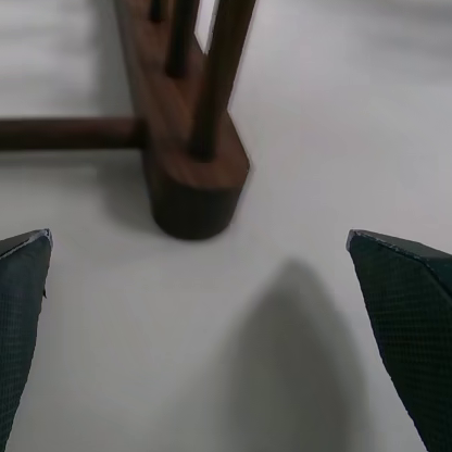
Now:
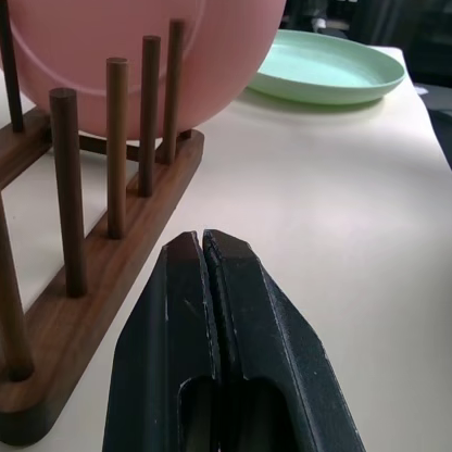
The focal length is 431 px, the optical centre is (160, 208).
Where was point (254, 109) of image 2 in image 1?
out of view
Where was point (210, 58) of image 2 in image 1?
out of view
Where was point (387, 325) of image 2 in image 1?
out of view
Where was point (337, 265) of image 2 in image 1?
out of view
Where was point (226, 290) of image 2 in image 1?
on the gripper
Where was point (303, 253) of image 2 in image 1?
out of view
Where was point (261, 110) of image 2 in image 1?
out of view
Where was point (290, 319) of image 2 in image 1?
on the gripper
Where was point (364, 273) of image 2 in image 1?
out of view
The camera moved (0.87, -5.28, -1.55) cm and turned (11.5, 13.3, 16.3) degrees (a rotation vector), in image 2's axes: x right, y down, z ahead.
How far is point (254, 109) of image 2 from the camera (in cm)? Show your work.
Match in image 1: out of view, so can't triangulate
Depth ≈ 38.3 cm
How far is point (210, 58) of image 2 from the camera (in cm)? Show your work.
Match in image 1: out of view, so can't triangulate
Depth ≈ 22.7 cm
